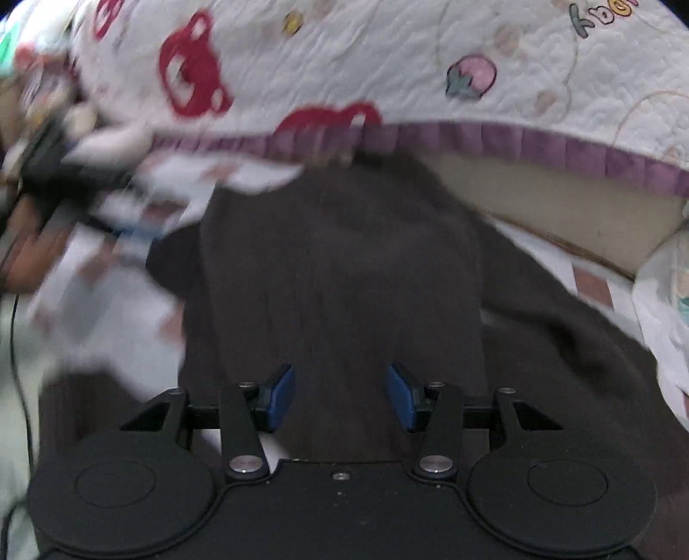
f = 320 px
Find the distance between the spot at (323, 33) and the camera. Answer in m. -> about 0.357m
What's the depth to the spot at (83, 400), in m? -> about 0.208m
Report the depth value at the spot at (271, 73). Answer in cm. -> about 43.3cm
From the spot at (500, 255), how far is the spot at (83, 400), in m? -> about 0.462m
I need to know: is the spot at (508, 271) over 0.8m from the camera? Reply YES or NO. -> NO
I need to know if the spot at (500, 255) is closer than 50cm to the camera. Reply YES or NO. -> YES
